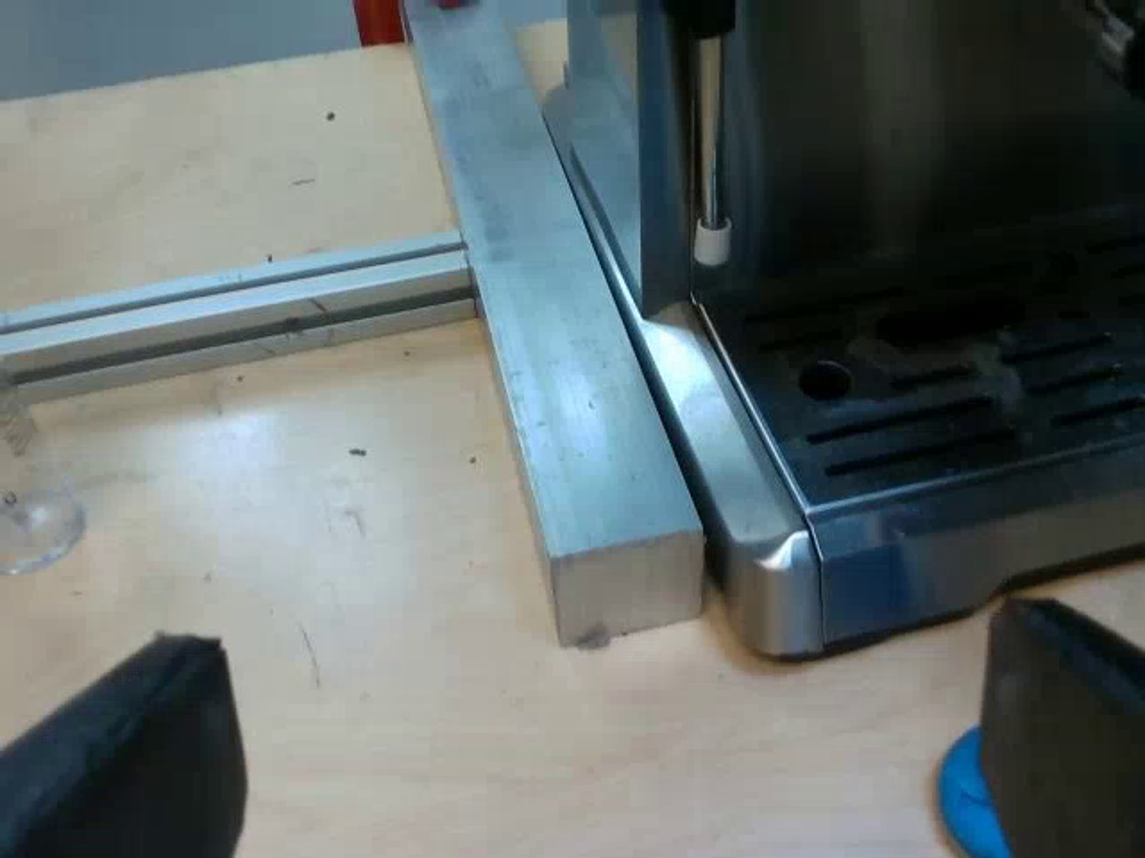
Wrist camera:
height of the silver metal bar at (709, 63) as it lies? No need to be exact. about 0.16 m
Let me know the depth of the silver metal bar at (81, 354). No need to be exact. about 0.47 m
